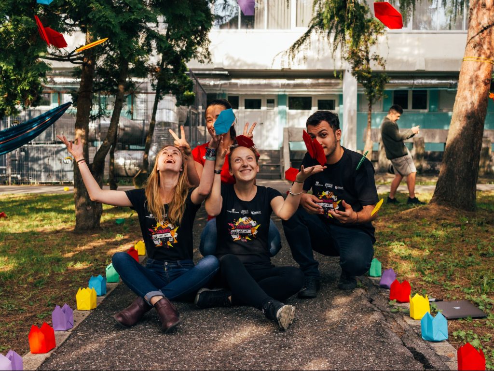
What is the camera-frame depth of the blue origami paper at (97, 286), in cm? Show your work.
Edge pixels: (99, 274), (99, 296)
Physical size parallel to the image plane ≈ 17.7 cm
Size in the image = 296 - 274 = 22 px
Focal length ≈ 510 px
Depth = focal length × physical size / size in the image = 510 × 17.7 / 22 = 410.3 cm
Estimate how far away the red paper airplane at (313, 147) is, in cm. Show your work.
Edge pixels: (303, 130), (324, 165)
Physical size parallel to the image plane ≈ 31.7 cm
Size in the image = √((324 - 303)² + (165 - 130)²) = 41 px
Depth = focal length × physical size / size in the image = 510 × 31.7 / 41 = 394.3 cm
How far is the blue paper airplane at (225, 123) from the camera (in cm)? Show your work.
Edge pixels: (232, 109), (216, 134)
Physical size parallel to the image plane ≈ 21.1 cm
Size in the image = √((232 - 216)² + (134 - 109)²) = 30 px
Depth = focal length × physical size / size in the image = 510 × 21.1 / 30 = 358.7 cm
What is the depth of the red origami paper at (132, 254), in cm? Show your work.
Edge pixels: (127, 249), (138, 261)
Physical size parallel to the image plane ≈ 15.7 cm
Size in the image = √((138 - 127)² + (261 - 249)²) = 16 px
Depth = focal length × physical size / size in the image = 510 × 15.7 / 16 = 500.4 cm
